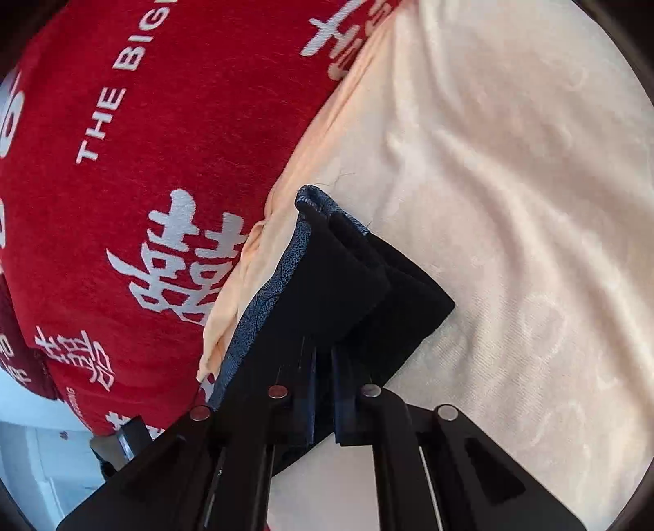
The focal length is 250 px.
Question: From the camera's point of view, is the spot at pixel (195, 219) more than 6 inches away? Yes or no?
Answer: Yes

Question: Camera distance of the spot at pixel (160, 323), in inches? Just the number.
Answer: 12.2

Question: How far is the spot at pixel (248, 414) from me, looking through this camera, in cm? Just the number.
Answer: 6.5

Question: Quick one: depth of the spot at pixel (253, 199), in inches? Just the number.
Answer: 10.0

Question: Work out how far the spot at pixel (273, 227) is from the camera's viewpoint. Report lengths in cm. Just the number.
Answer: 26.9

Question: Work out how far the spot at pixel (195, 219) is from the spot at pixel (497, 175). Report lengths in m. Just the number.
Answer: 0.270

